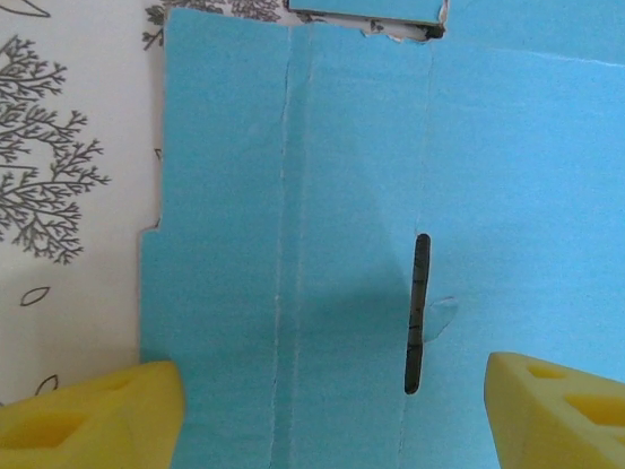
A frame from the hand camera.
[request] How far would my fingertips travel in a straight line to get to the sheet near <520, 148>?
[reply] 0.074 m
